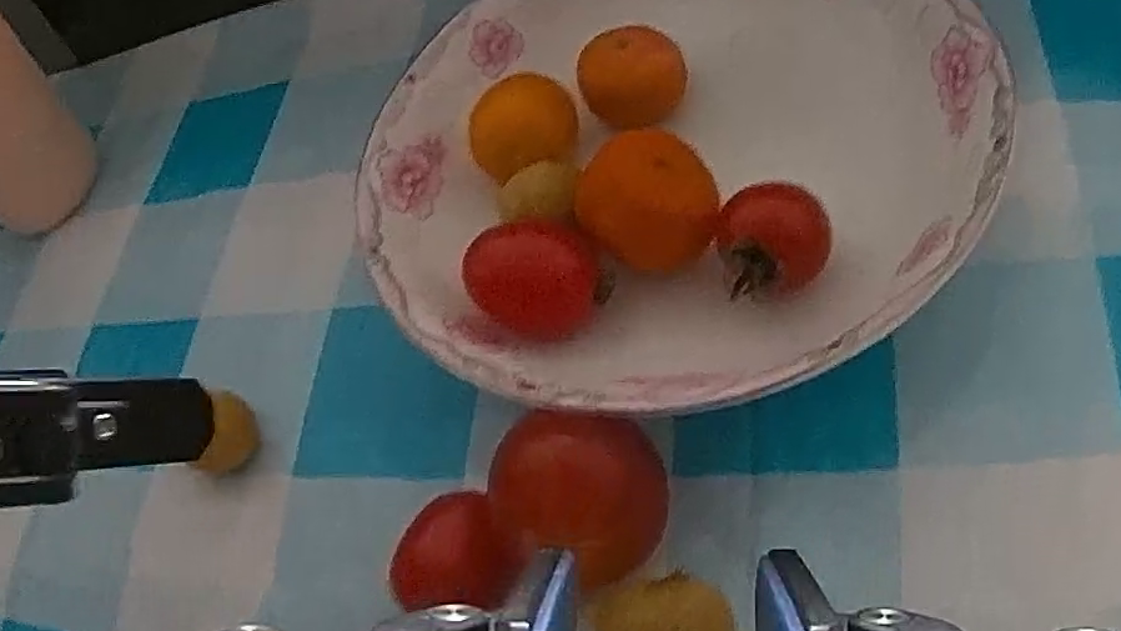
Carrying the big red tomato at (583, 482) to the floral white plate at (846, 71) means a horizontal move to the right in the frame.
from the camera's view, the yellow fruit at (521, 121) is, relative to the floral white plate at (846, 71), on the left.
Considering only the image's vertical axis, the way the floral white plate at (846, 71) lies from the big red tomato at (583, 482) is up.
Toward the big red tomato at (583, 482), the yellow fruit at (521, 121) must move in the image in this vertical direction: down.
